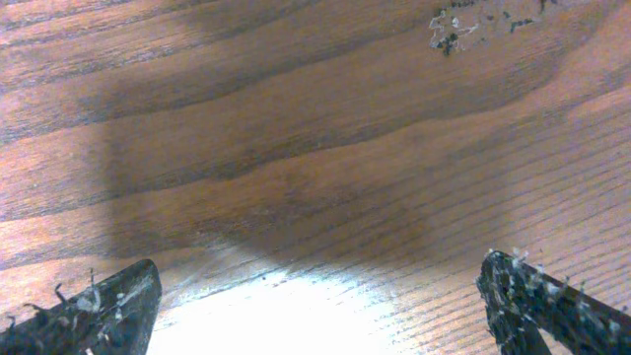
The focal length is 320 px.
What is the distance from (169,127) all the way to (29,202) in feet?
0.164

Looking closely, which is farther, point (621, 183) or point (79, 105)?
point (621, 183)

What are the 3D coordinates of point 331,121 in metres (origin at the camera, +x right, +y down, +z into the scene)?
(0.006, -0.018, 0.109)

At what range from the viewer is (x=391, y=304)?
0.382 ft

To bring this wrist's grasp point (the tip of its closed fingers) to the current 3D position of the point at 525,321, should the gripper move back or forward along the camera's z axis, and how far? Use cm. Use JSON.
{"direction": "back", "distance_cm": 1.8}

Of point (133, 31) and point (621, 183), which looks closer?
point (133, 31)

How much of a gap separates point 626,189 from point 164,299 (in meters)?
0.176

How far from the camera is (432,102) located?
0.366ft

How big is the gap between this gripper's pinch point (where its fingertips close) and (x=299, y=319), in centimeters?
2.5

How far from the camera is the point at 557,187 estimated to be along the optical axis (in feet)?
0.392

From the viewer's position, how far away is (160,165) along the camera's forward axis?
10.4 centimetres

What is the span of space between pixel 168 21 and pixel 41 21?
0.037m

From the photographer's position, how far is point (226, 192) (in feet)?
0.351

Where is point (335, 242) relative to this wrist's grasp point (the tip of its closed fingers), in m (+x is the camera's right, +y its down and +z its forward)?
(0.008, -0.012, 0.017)

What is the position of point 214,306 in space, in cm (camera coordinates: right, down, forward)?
(-3.4, 4.5, 11.0)

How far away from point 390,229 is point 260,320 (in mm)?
56

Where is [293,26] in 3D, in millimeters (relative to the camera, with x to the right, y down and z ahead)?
(-6, -49, 105)

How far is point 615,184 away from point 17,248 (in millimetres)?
213

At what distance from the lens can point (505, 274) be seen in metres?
0.083

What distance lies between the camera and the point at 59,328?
6.1 cm

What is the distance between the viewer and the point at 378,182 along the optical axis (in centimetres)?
11.2

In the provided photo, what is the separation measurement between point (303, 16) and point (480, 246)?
0.338ft

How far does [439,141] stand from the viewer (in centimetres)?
11.3

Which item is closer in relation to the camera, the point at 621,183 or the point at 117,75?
the point at 117,75

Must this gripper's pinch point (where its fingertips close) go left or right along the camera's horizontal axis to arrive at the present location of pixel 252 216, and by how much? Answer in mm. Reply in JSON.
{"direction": "left", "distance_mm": 20}
